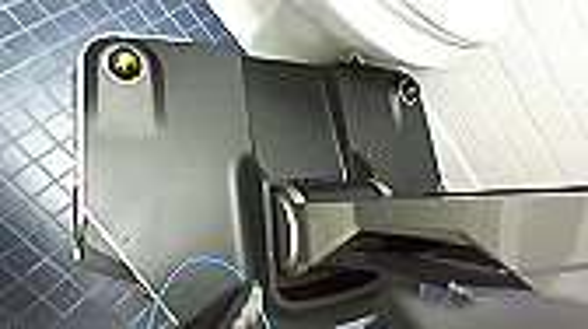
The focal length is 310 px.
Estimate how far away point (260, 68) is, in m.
0.603
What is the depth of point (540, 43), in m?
0.671
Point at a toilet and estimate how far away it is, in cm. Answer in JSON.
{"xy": [421, 33], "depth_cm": 47.7}
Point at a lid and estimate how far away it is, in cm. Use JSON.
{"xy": [474, 19], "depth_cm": 49.0}
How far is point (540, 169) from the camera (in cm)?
86.4
